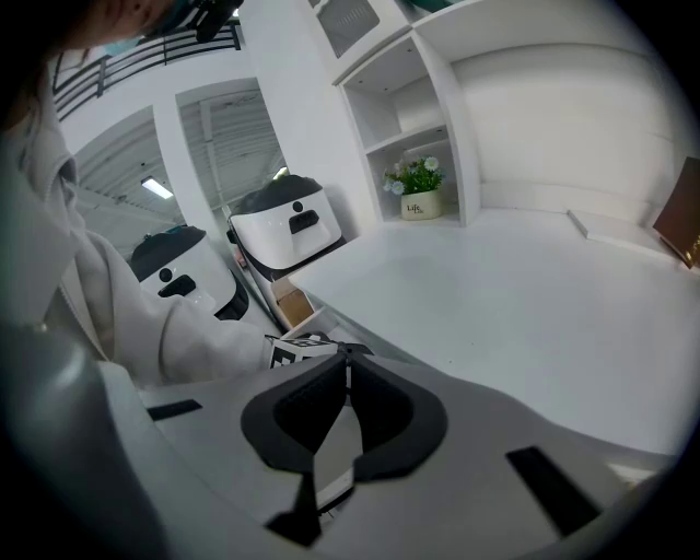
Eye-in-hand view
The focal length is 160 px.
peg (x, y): no peg in view
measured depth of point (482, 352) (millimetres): 124
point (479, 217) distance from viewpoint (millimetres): 379
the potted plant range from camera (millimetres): 419
